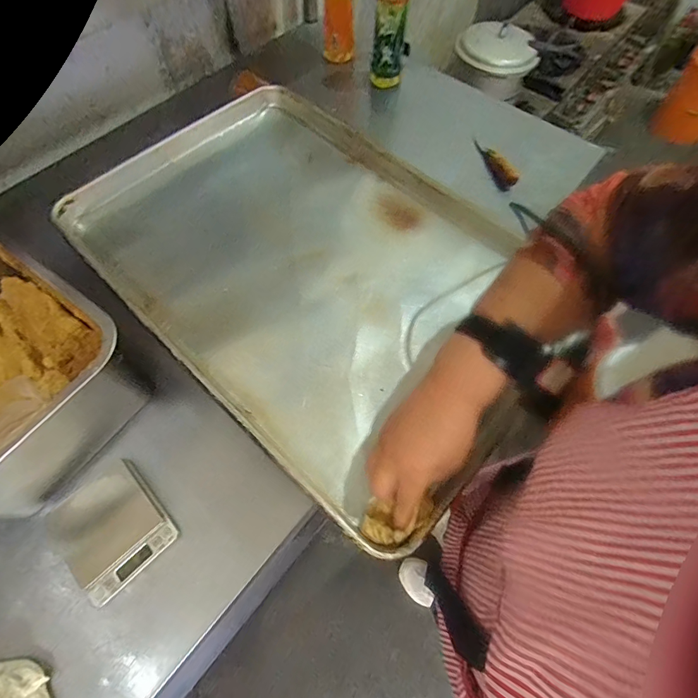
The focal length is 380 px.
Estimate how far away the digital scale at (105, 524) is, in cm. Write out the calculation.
Opposite edges: (66, 565), (160, 500)
Actual span ≈ 13.4 cm
Span in pixels = √((160 - 66)² + (565 - 500)²) = 114 px
Distance = focal length × actual span / span in pixels = 380 × 13.4 / 114 = 44.7 cm
